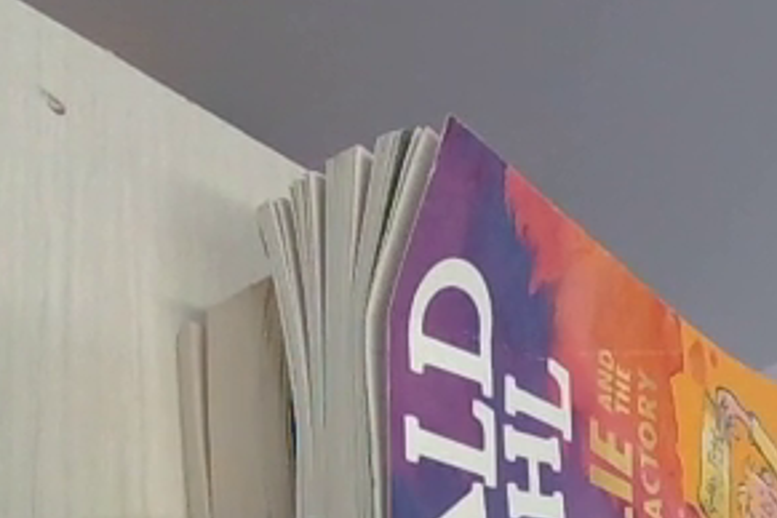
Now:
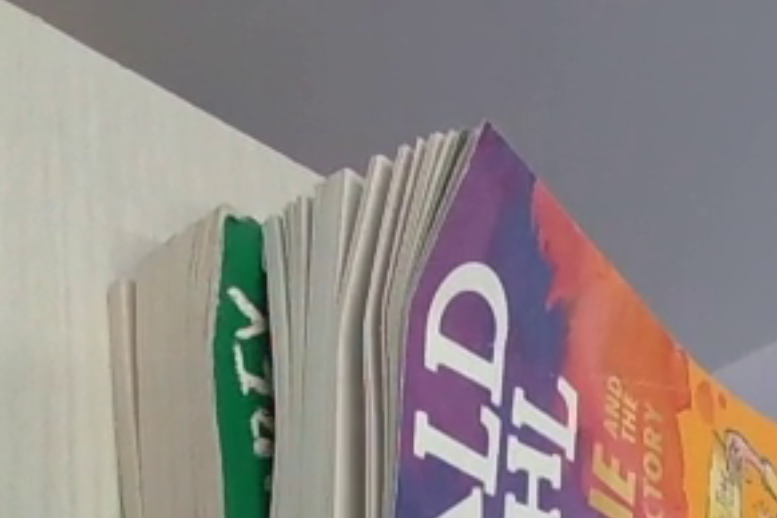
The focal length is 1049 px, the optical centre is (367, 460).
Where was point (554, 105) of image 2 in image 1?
[584, 124]
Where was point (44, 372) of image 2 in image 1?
[118, 419]
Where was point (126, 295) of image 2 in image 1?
[197, 339]
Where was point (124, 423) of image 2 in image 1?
[194, 470]
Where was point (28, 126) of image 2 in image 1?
[101, 166]
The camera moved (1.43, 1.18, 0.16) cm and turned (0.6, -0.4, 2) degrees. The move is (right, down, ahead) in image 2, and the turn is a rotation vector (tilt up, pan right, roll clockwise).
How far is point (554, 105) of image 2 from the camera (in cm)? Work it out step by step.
Same point in image 1: (584, 124)
Lens distortion: small
Without the rotation = (584, 124) rotated by (-0.6, 0.4, -2) degrees = (579, 128)
Disparity in x = 579 - 554 = 25 px
Pixels from centre = 579 - 367 = 212 px
Depth = (focal length * move right - pixels from centre * move ahead) / disparity = (1049 * 1.43 - 212 * 0.16) / 25 = (1500.07 - 33.92) / 25 = 1466.15 / 25 = 58.6 cm
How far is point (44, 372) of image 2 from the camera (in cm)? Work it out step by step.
Same point in image 1: (118, 419)
Lens distortion: small
Without the rotation = (118, 419) rotated by (-0.6, 0.4, -2) degrees = (125, 439)
Disparity in x = 125 - 44 = 81 px
Pixels from centre = 125 - 367 = -242 px
Depth = (focal length * move right - pixels from centre * move ahead) / disparity = (1049 * 1.43 - (-242) * 0.16) / 81 = (1500.07 - (-38.72)) / 81 = 1538.79 / 81 = 19.0 cm
